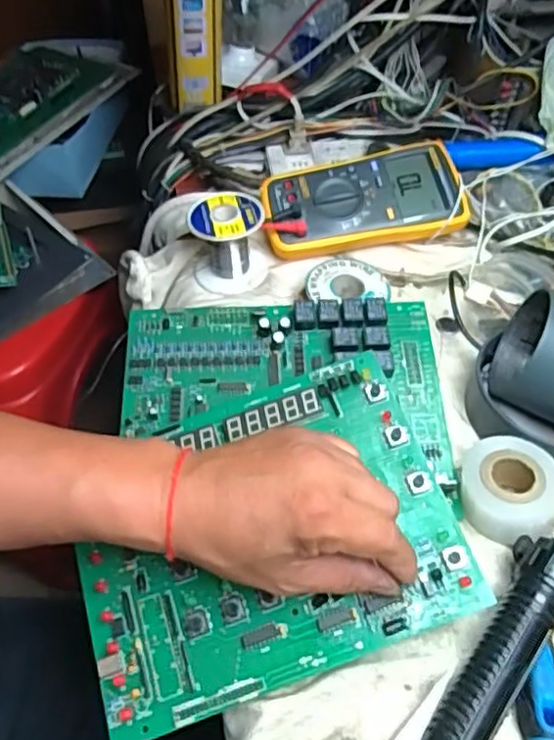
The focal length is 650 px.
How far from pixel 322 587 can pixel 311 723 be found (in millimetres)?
74

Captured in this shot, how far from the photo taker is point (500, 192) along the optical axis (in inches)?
25.23

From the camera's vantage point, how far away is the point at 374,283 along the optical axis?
53.5cm

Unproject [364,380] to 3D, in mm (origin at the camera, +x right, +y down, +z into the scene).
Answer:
(55, 3, 433)

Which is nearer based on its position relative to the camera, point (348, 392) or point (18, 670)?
point (348, 392)

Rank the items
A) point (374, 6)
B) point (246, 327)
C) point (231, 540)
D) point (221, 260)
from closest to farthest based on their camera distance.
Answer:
point (231, 540), point (246, 327), point (221, 260), point (374, 6)

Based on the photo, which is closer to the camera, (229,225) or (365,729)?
(365,729)

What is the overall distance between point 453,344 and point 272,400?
188 millimetres

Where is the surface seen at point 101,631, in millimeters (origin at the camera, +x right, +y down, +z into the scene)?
(-101, 144, 388)

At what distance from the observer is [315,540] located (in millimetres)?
332

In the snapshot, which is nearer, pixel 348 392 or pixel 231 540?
pixel 231 540

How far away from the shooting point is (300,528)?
1.085 ft

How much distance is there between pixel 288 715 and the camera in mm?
378

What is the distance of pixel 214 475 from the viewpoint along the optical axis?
351 millimetres

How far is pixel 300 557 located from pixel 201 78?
57.4cm

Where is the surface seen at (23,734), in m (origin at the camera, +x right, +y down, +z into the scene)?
(-0.187, 0.260, 0.506)

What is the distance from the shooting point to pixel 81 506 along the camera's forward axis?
0.346 metres

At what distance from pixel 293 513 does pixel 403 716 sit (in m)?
0.130

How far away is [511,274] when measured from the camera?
0.563 metres

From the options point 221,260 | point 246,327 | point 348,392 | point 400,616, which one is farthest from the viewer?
point 221,260

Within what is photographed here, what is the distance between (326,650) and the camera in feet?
1.245

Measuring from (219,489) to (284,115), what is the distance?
1.581 ft

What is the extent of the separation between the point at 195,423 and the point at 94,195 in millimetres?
678
